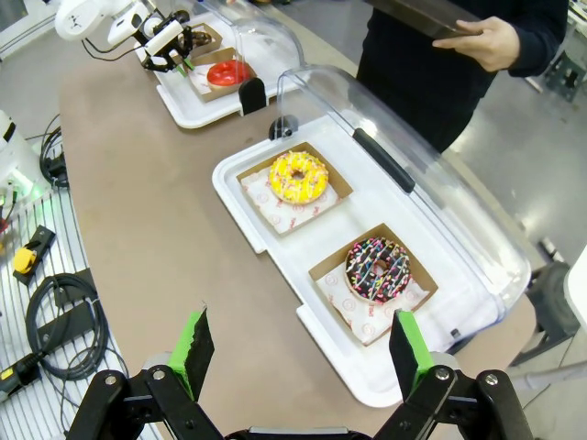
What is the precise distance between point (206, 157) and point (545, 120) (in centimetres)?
279.3

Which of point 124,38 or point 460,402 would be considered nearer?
point 460,402

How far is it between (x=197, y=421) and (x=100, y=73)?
94.6 cm

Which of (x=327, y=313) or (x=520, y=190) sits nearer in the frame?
(x=327, y=313)

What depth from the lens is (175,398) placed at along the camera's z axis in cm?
7.9

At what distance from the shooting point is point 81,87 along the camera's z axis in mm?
702

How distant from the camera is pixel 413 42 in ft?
1.792

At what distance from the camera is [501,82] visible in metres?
2.250

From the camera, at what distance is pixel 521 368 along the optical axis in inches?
48.02

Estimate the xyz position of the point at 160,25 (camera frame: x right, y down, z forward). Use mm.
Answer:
(-247, -373, 499)

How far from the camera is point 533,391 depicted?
3.778 feet

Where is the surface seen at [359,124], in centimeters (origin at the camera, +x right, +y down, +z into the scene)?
(7.5, -11.7, 36.1)

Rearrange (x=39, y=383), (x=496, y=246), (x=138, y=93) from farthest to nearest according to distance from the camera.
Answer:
1. (x=138, y=93)
2. (x=39, y=383)
3. (x=496, y=246)

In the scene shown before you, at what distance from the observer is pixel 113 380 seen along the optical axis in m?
0.083

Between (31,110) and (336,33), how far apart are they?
2.415 meters

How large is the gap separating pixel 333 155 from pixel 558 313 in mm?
1088

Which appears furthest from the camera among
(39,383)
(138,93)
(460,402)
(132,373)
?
(138,93)

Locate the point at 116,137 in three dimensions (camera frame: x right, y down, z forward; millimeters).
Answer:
(-370, -186, 610)

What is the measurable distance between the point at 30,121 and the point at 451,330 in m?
2.504

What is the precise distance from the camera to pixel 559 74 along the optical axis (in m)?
2.251

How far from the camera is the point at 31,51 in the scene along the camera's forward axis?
7.061 ft

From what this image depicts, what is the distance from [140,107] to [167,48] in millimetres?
157

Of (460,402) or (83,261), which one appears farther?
(83,261)
